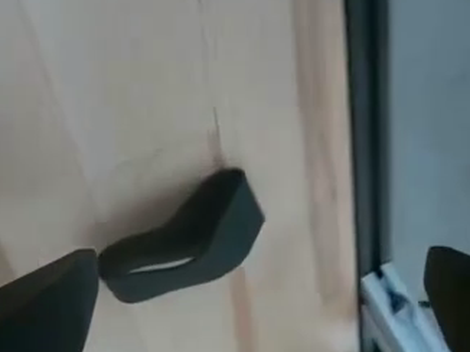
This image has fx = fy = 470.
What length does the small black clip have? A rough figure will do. 6 cm
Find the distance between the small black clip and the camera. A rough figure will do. 15 cm
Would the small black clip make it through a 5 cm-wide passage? yes
